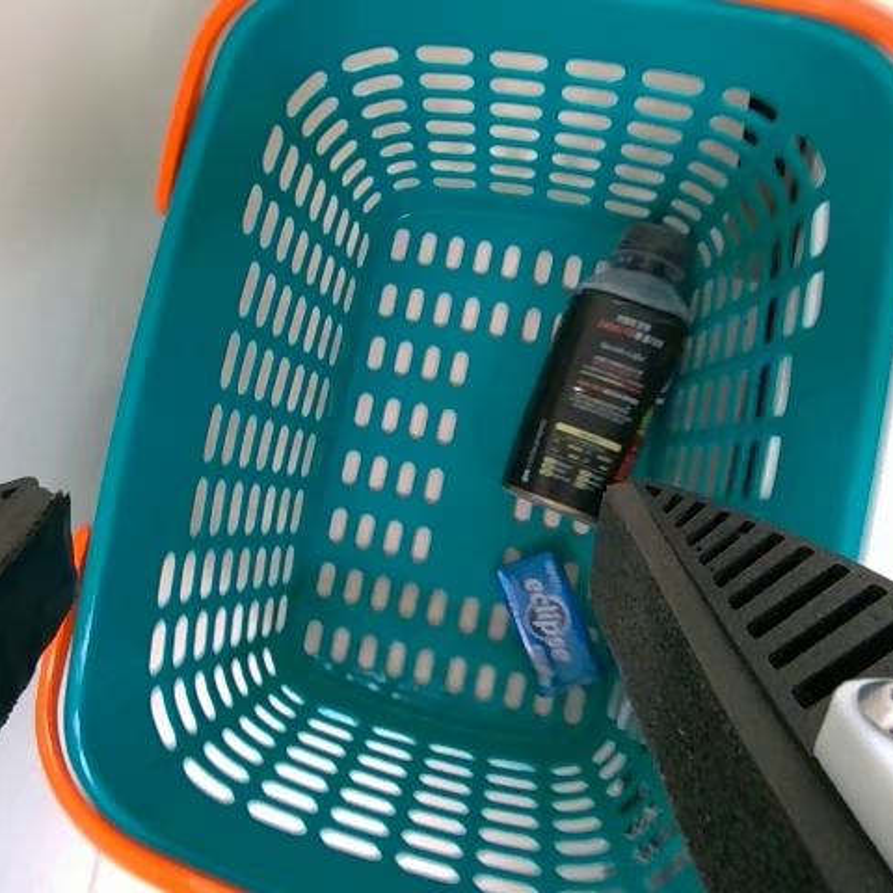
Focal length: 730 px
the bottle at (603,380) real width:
62 mm.
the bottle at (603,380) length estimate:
164 mm.
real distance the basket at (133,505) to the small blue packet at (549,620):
246 mm.
